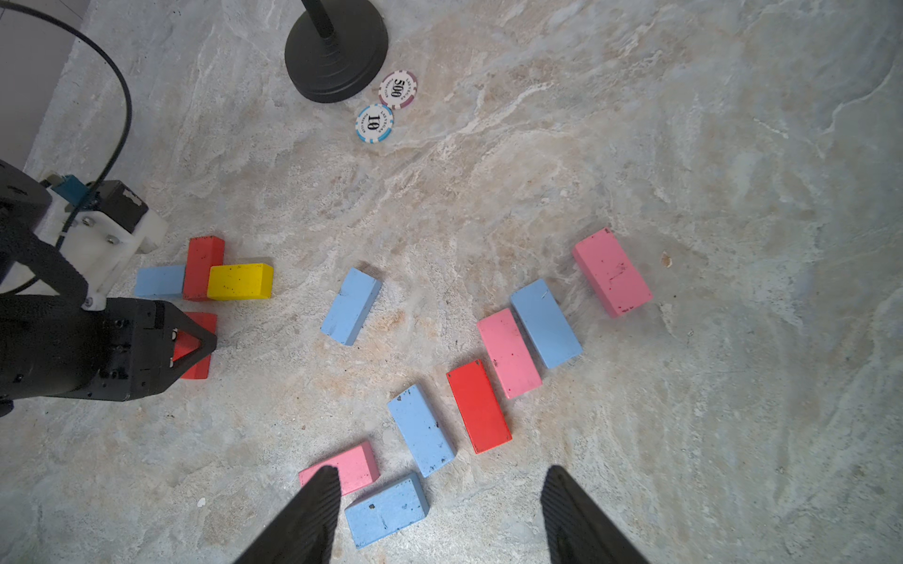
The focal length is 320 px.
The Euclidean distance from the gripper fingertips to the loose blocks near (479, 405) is 15cm.
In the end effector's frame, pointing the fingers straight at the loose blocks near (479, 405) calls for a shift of 3cm to the right and 9cm down.
